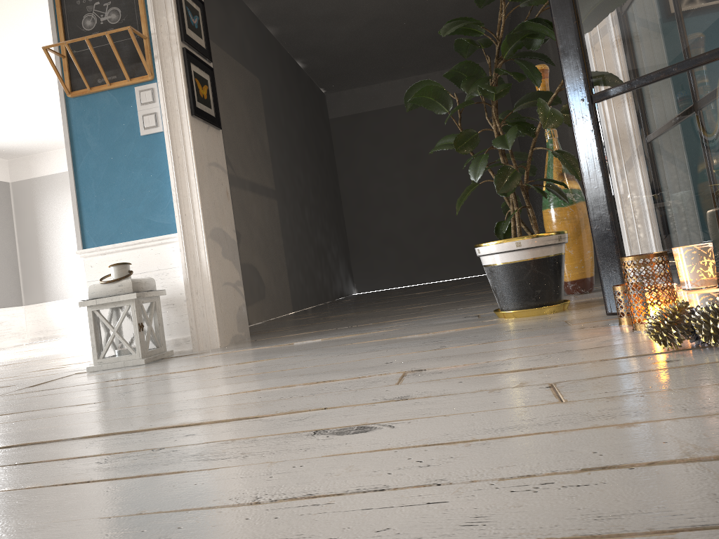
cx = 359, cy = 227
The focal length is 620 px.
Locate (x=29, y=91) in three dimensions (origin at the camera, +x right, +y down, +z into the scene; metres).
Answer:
(-3.91, -1.60, 7.36)

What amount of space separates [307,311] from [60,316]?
6070 mm

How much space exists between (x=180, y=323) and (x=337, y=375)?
175 cm

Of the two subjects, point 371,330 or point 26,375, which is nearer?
point 371,330

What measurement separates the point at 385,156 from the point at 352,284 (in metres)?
1.92

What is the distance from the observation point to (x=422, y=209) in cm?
893

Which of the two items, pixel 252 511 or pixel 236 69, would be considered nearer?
pixel 252 511

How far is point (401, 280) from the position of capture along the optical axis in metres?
8.94

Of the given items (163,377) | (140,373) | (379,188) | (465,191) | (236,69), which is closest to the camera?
(163,377)

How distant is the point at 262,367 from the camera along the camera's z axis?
201 centimetres

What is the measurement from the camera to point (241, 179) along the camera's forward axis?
504 cm

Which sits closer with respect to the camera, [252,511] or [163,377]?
[252,511]

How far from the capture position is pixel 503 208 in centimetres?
265

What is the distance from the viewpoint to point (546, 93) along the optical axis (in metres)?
2.40

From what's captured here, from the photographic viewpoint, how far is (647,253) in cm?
176

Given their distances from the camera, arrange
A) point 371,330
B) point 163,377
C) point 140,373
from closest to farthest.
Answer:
point 163,377 → point 140,373 → point 371,330

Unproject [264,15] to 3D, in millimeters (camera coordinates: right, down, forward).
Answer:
(-966, -2145, 6305)

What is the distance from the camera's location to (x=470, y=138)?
2.47 metres

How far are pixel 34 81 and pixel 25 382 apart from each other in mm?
5413

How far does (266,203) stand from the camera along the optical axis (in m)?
5.59

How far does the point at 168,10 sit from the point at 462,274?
20.9 ft

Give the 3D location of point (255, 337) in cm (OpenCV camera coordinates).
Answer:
(-56, 60, 334)

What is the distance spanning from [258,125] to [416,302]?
7.84 ft
